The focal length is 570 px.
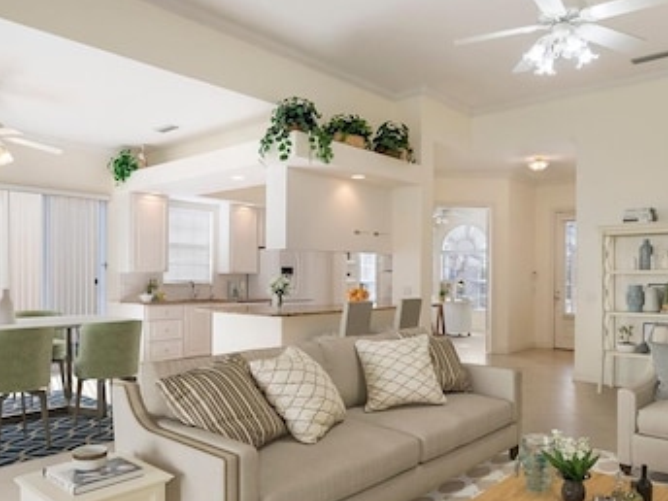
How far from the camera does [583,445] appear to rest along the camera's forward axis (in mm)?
2202

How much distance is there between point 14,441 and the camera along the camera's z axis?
13.8 feet

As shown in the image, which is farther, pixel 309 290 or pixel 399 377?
pixel 309 290

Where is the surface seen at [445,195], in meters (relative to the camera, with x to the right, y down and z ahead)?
(1.77, -0.85, 9.10)

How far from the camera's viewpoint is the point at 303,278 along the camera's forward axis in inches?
317

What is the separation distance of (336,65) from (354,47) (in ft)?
1.51

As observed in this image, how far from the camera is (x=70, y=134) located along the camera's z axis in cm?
697

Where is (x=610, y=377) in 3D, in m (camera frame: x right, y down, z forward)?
(2.89, 1.34, 5.88)

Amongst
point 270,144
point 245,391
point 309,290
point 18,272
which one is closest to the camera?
point 245,391

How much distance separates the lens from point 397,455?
2738 millimetres

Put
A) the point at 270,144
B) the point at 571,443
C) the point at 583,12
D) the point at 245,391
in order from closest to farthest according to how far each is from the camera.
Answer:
1. the point at 571,443
2. the point at 245,391
3. the point at 583,12
4. the point at 270,144

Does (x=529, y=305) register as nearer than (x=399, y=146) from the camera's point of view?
No

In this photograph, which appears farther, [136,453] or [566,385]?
[566,385]

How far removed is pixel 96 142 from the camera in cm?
742

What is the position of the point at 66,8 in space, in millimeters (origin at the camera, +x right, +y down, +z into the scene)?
(-1784, -1603, 3913)

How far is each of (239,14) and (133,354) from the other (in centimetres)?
295

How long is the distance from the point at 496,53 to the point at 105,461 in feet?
15.8

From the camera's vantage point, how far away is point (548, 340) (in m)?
9.42

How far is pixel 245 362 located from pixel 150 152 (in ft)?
18.5

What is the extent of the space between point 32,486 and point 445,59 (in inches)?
195

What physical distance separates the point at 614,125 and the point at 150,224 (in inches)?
227

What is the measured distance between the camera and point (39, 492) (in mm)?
1999

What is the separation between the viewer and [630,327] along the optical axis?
19.5 feet
